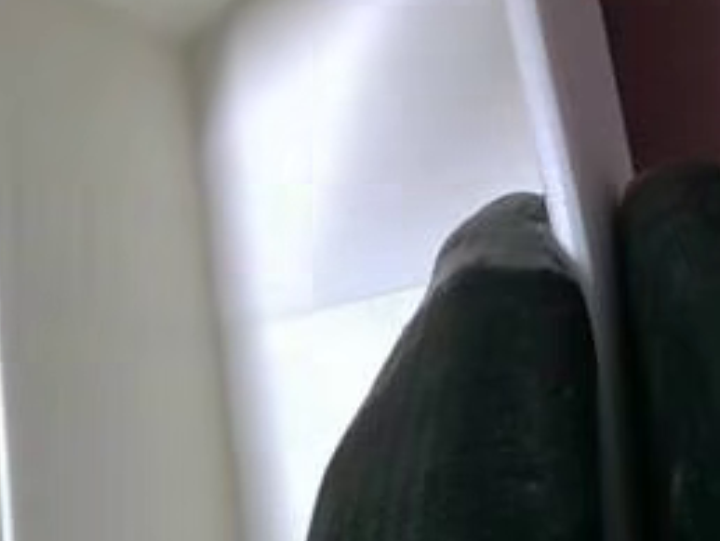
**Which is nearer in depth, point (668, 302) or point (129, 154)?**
Point (668, 302)

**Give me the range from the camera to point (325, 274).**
Approximately 6.1 inches

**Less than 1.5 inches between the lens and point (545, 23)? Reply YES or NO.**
NO

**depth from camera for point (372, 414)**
Approximately 2.8 inches

